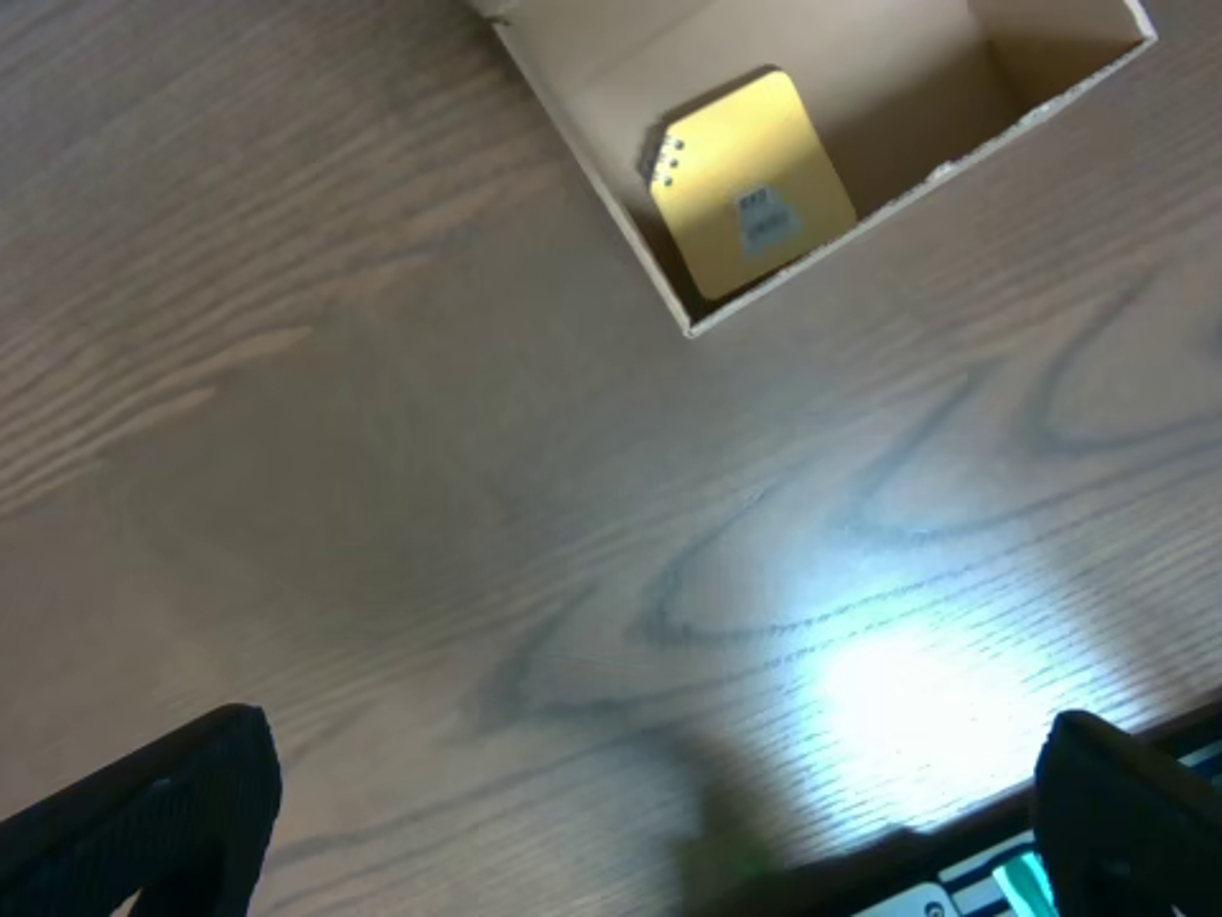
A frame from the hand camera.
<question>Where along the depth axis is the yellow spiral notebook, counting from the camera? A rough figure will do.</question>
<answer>382 mm</answer>
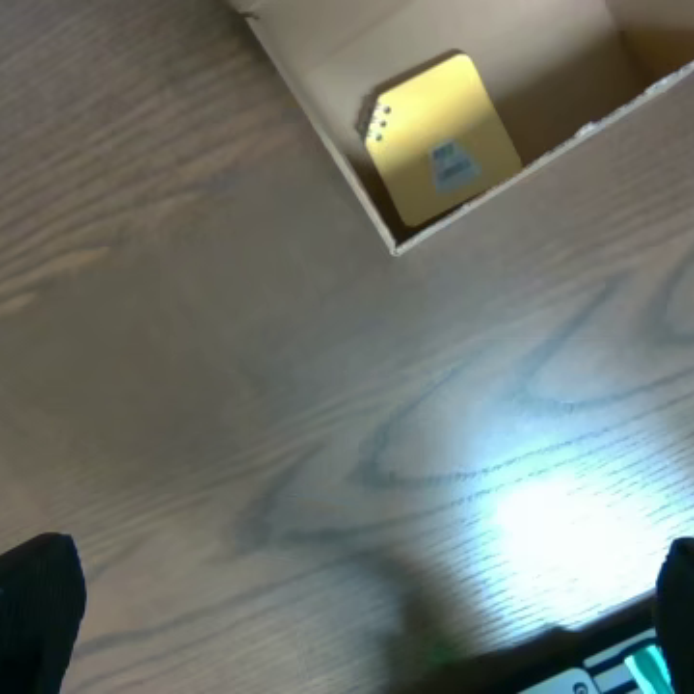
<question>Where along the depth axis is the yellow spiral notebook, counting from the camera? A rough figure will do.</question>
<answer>382 mm</answer>
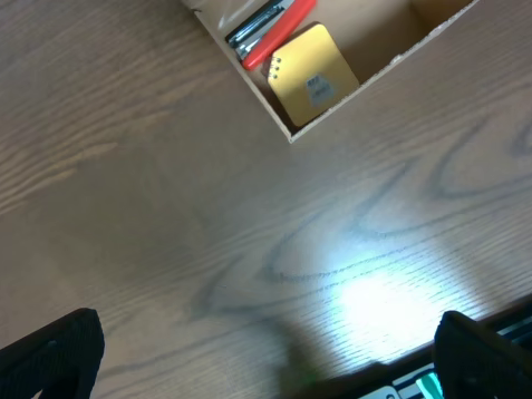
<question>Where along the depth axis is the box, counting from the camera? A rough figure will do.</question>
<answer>380 mm</answer>
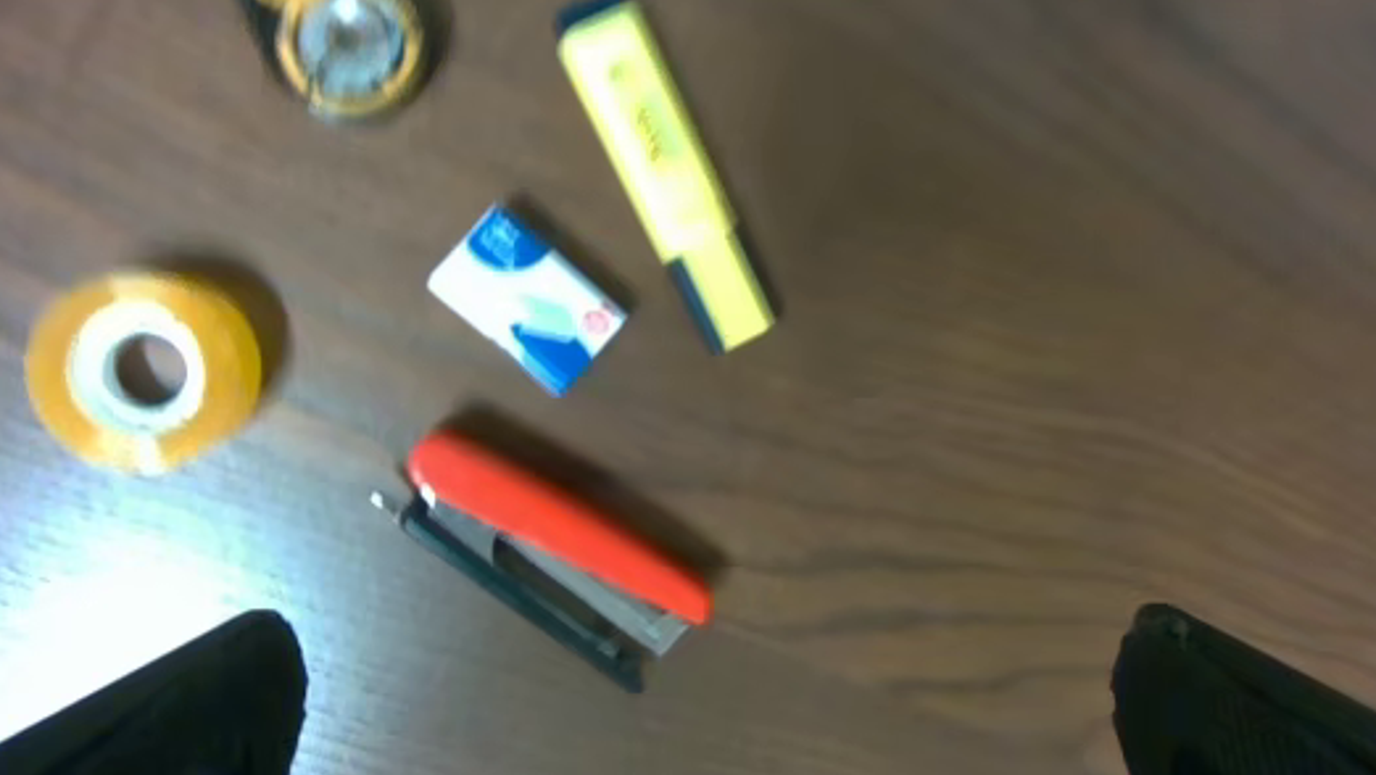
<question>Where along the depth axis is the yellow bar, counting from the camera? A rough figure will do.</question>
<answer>256 mm</answer>
